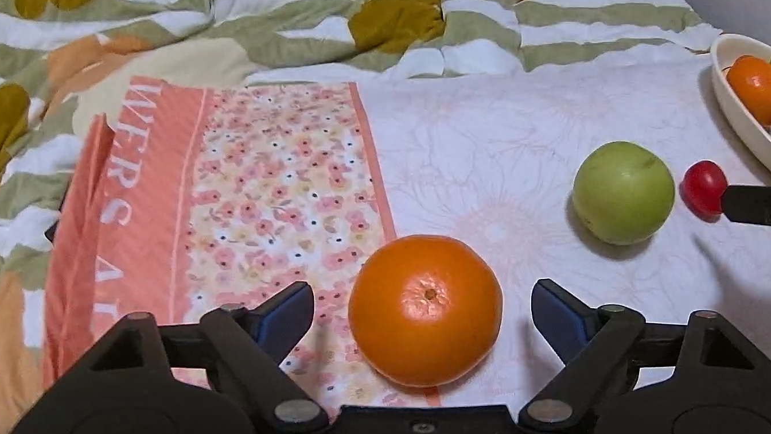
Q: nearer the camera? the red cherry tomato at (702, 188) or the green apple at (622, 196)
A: green apple
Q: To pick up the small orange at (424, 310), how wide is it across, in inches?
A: 2.2
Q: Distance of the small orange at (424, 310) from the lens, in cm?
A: 14.2
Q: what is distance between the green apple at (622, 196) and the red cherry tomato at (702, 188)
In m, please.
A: 0.082
